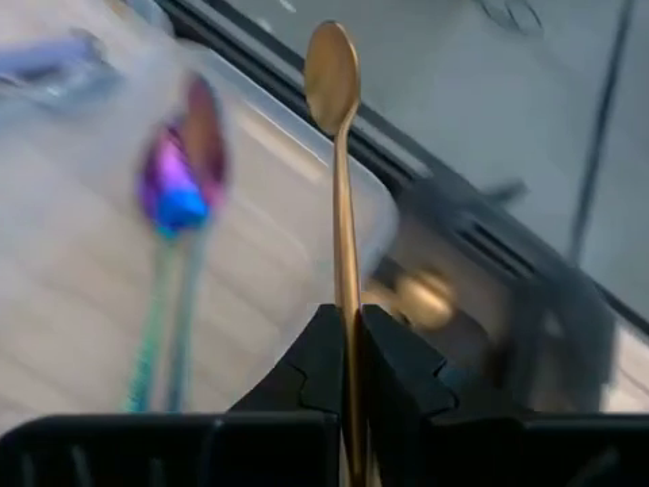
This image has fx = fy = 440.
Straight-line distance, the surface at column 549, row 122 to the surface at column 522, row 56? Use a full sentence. The distance separating the surface at column 549, row 122 and the surface at column 522, row 56 is roughly 0.42 metres.
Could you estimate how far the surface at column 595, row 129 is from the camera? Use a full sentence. The depth of the surface at column 595, row 129 is 2.16 metres.
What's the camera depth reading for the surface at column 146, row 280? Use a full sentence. The range from the camera to the surface at column 146, row 280 is 0.24 metres.
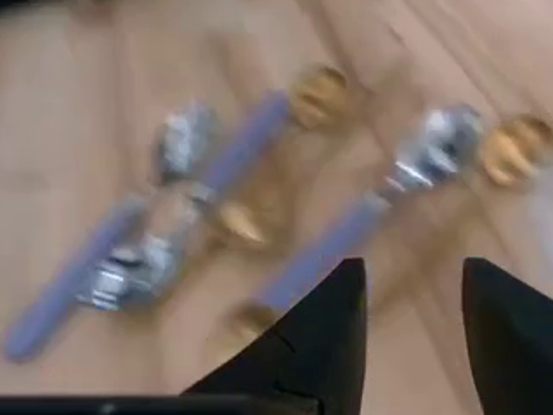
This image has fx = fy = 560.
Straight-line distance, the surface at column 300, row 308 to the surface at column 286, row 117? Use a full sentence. The distance separating the surface at column 300, row 308 and the surface at column 286, row 117 is roughly 0.27 metres.
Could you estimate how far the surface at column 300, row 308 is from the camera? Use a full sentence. The depth of the surface at column 300, row 308 is 0.08 metres.
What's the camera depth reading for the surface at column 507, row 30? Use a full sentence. The range from the camera to the surface at column 507, row 30 is 0.35 metres.
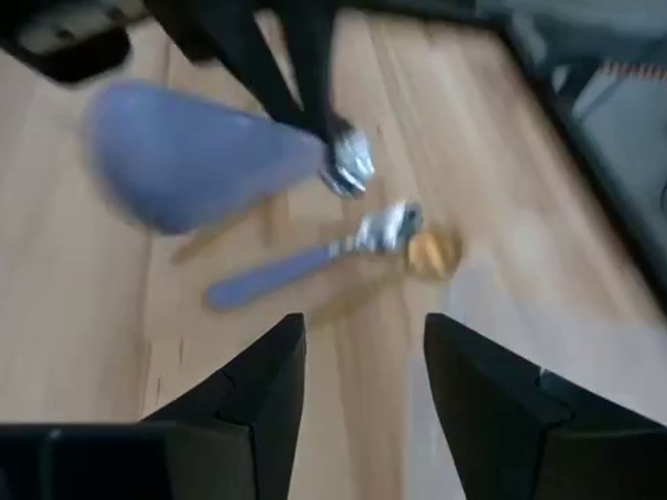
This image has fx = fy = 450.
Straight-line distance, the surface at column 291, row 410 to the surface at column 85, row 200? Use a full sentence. The distance separating the surface at column 291, row 410 and the surface at column 85, row 200 is roughly 0.27 metres.
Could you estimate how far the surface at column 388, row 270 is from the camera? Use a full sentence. The depth of the surface at column 388, row 270 is 0.32 metres.
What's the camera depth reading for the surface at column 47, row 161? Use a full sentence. The range from the camera to the surface at column 47, row 161 is 0.30 metres.
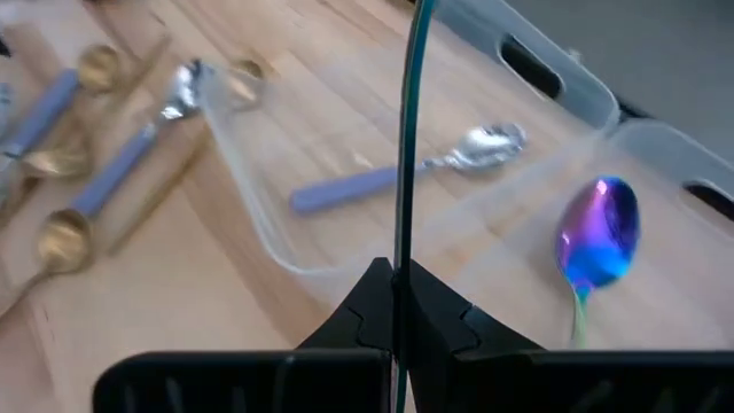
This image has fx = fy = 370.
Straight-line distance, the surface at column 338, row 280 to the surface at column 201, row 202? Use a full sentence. The distance separating the surface at column 338, row 280 and the surface at column 201, row 202 is roughly 0.11 metres.
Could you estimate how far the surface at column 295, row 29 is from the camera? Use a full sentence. The depth of the surface at column 295, row 29 is 0.35 metres.
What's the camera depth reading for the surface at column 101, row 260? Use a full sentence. The range from the camera to the surface at column 101, row 260 is 0.23 metres.
